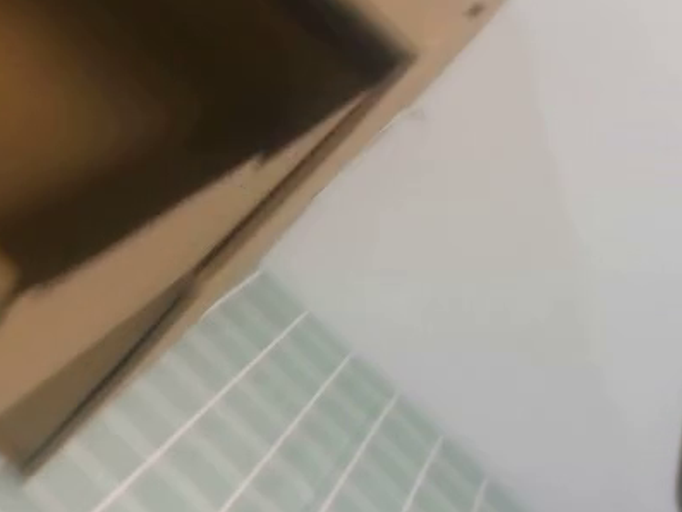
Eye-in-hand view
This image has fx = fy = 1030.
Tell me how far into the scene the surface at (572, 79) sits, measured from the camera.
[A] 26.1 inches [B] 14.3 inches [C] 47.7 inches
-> [A]
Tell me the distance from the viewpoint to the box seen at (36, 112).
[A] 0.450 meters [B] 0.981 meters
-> [A]
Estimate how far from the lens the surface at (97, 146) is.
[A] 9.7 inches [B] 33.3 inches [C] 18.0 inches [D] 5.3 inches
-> [C]
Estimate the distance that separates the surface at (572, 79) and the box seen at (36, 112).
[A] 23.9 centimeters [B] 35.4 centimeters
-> [B]
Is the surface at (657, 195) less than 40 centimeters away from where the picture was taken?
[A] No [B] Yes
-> [A]
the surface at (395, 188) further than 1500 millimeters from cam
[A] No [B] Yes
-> [A]
